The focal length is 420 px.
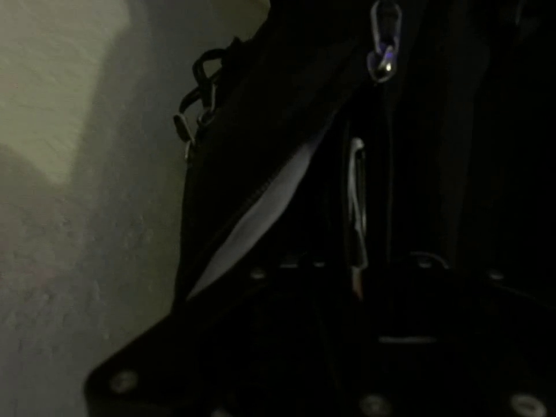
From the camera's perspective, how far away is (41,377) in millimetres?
142

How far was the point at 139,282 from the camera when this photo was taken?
0.614 ft

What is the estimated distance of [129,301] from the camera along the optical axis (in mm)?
179

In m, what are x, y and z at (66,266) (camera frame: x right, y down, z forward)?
(-0.084, 0.023, 0.167)

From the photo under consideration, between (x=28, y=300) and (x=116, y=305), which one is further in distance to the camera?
(x=116, y=305)

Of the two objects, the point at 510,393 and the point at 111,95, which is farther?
the point at 111,95

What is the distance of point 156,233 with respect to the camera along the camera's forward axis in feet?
0.682

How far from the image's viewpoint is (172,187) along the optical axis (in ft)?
0.760

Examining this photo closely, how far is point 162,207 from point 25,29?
11.1 centimetres

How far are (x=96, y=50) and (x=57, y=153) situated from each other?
8.2cm

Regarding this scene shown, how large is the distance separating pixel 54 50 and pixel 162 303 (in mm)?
143

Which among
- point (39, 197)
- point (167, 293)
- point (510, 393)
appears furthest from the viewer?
point (167, 293)

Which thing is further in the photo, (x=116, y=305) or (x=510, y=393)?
(x=116, y=305)

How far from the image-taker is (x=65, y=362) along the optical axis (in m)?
0.149

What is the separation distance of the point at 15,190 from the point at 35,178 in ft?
0.034

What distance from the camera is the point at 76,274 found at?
16.9 centimetres

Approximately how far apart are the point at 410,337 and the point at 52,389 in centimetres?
11.9

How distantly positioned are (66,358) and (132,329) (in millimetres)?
28

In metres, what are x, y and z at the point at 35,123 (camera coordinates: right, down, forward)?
(-0.109, -0.038, 0.190)

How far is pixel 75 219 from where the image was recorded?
0.591 ft

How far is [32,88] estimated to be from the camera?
0.198m

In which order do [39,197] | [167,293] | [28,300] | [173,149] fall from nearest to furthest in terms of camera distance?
[28,300] → [39,197] → [167,293] → [173,149]

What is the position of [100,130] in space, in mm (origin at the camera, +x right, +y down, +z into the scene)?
(-90, -40, 215)
